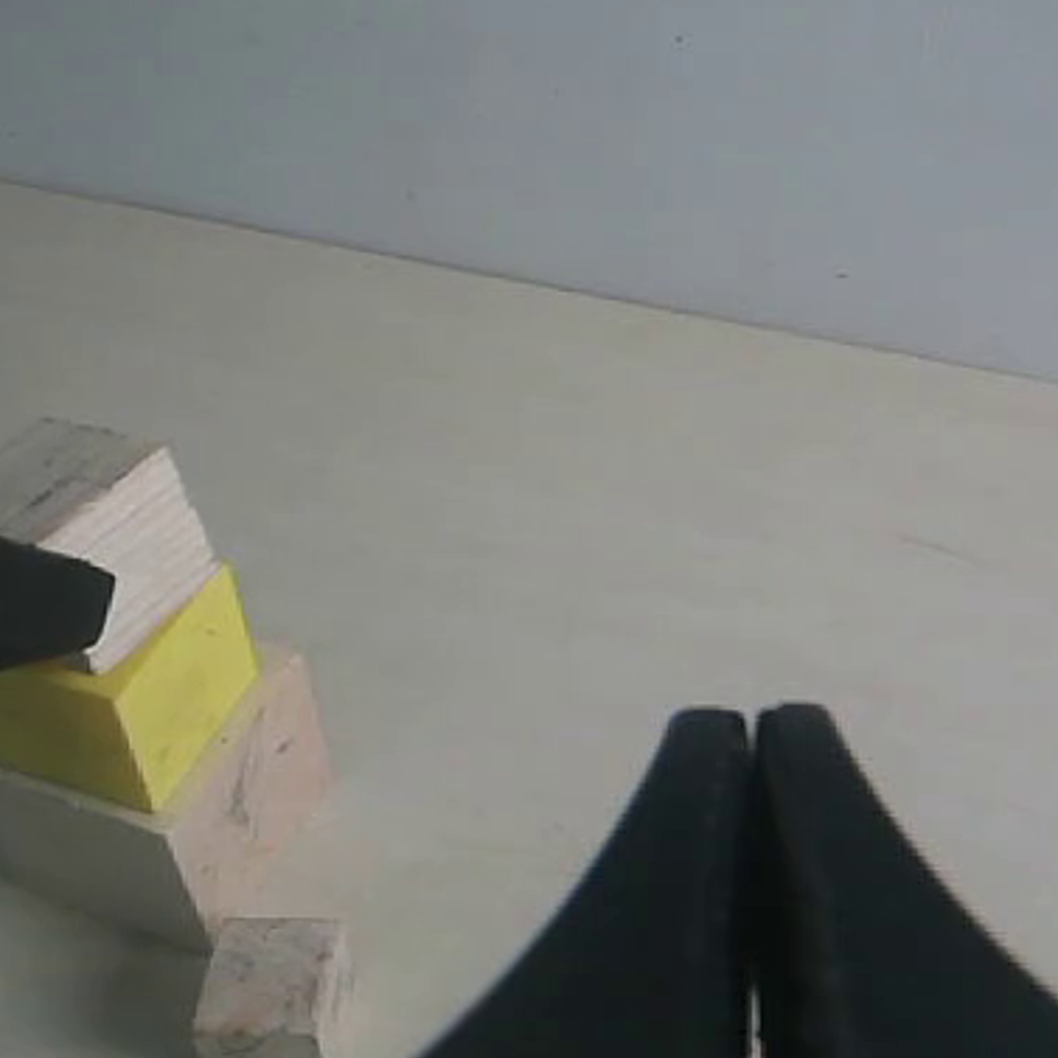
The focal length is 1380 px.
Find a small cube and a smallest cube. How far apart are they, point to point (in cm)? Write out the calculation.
Small cube: at (79, 492), depth ≈ 39.7 cm
Smallest cube: at (279, 972), depth ≈ 44.7 cm
Offset in the image plane ≈ 16.2 cm
Depth offset = 44.7 − 39.7 = 5.0 cm
Total distance = √(offset in the image plane² + depth offset²) = √(16.2² + 5.0²) = 17.0 cm
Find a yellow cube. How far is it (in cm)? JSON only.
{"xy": [116, 733], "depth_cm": 41.7}
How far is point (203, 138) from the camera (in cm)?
80.0
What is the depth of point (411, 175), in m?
0.776
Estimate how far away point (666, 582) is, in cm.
63.0
